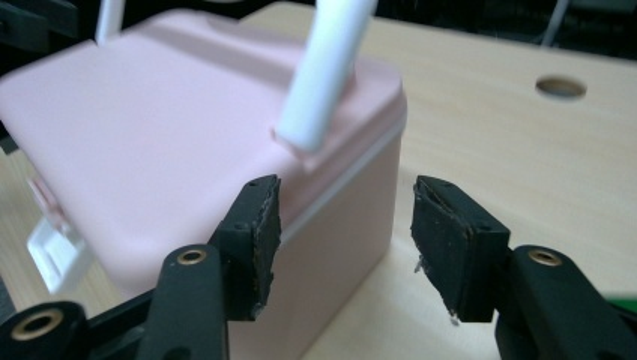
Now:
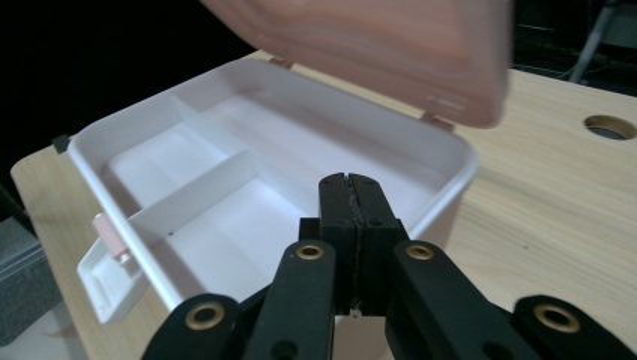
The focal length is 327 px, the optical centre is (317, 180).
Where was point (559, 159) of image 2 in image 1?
[510, 123]
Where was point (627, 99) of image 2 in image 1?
[577, 59]
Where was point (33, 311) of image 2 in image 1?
hidden
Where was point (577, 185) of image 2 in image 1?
[525, 147]
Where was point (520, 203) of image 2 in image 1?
[470, 169]
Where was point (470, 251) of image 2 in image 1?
hidden
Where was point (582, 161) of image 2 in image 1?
[531, 123]
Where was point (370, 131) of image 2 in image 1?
hidden
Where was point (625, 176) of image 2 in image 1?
[571, 135]
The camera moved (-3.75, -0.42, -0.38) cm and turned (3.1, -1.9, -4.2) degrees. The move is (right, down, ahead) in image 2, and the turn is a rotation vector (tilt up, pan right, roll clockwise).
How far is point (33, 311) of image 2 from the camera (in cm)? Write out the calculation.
Match in image 1: hidden, so can't triangulate
Estimated depth ≈ 94.6 cm
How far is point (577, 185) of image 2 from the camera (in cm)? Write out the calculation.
Match in image 1: (525, 147)
Lens distortion: small
Without the rotation = (525, 147) rotated by (-3.1, 1.9, 4.2) degrees = (541, 180)
Shift in x = 541 − 577 = -36 px
Pixels from centre = 541 − 317 = 224 px
Depth = (focal length × move right − pixels from centre × move ahead) ÷ shift = (327 × (-3.75) − 224 × (-0.38)) ÷ (-36) = (-1226.25 − (-85.12)) ÷ (-36) = -1141.13 ÷ (-36) = 31.7 cm
